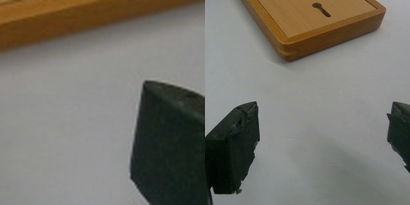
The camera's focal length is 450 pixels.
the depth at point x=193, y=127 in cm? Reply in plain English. The camera sees point x=193, y=127 at a depth of 9.6 cm.
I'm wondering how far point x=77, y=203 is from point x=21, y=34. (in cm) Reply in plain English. Measured point to point, point x=21, y=34 and point x=77, y=203 are 7.1 cm apart.
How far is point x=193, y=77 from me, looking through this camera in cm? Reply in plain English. Point x=193, y=77 sits 21.1 cm from the camera.
